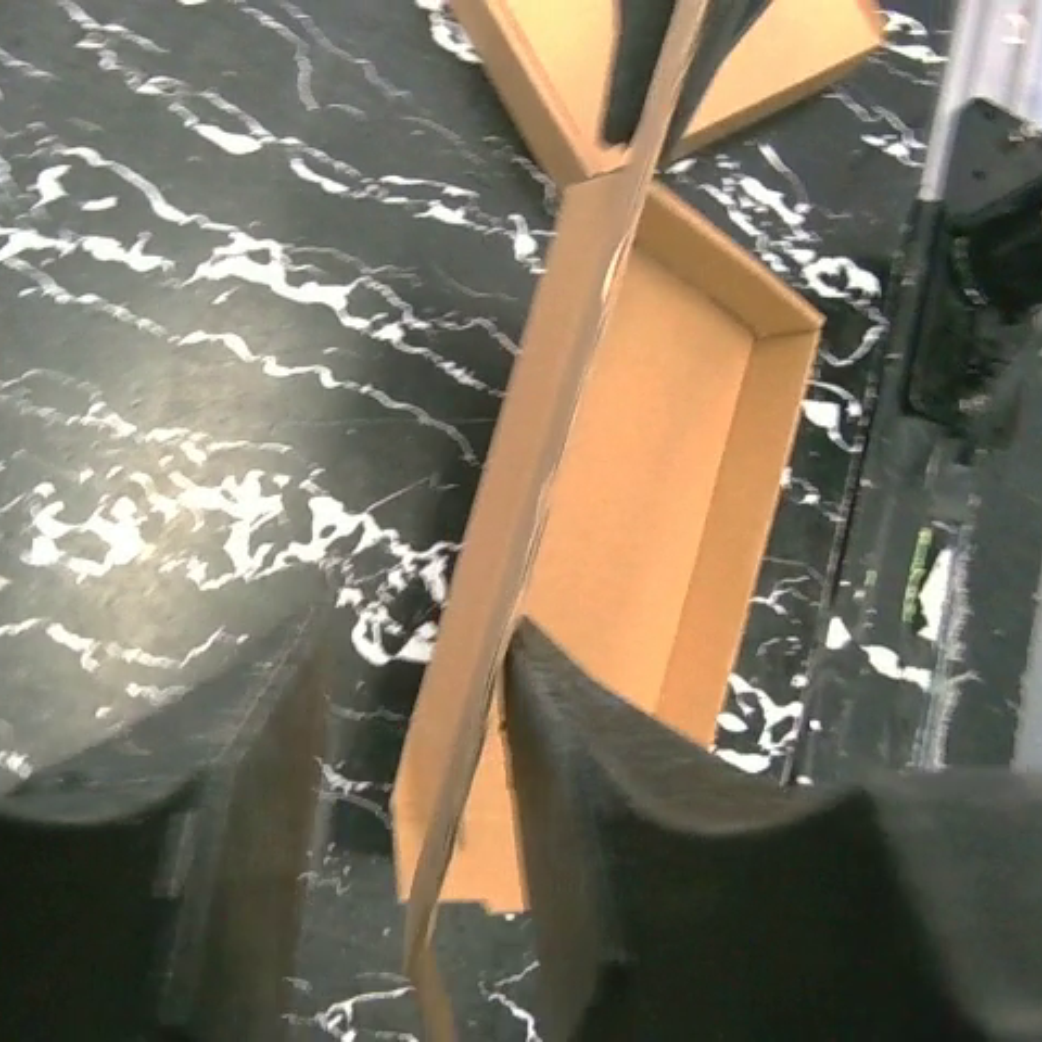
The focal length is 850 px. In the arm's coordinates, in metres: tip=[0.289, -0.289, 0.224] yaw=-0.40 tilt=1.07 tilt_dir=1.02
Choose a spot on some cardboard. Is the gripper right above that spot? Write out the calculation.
Cardboard: pixel (545, 48)
Spot straight below the gripper: (282, 661)
Offset right in the picture ≈ 0.106 m
Offset up in the picture ≈ 0.276 m
Picture right, in the arm's axes = (cos(yaw), sin(yaw)) = (cos(-0.40), sin(-0.40)) = (0.921, -0.389)
Picture up, in the arm's axes = (-sin(yaw), cos(yaw)) = (0.389, 0.921)
Move = offset right · picture right + offset up · picture up = 0.106 · (0.921, -0.389) + 0.276 · (0.389, 0.921) = (0.205, 0.213) m
Target = tip + move = (0.289, -0.289) + (0.205, 0.213) = (0.494, -0.076) m
Length of the move = √(0.205² + 0.213²) = 0.296 m
Lined up (within 0.02 m)? 0.296 ≥ 0.02, so no
